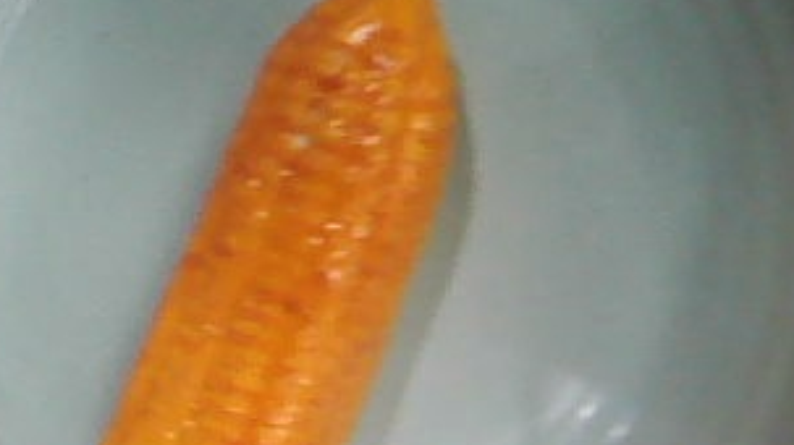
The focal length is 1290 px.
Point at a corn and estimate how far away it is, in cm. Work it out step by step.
Position in the image: (279, 346)
Opposite edges: (166, 293), (376, 373)
Apparent size = √((376 − 166)² + (373 − 293)²) = 225 px
Actual size ≈ 3.8 cm
Distance from the camera = focal length × actual size / apparent size = 1290 × 3.8 / 225 = 21.8 cm
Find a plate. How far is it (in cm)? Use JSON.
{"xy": [661, 187], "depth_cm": 23.1}
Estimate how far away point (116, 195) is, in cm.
25.4
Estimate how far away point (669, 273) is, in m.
0.233
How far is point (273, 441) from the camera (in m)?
0.215
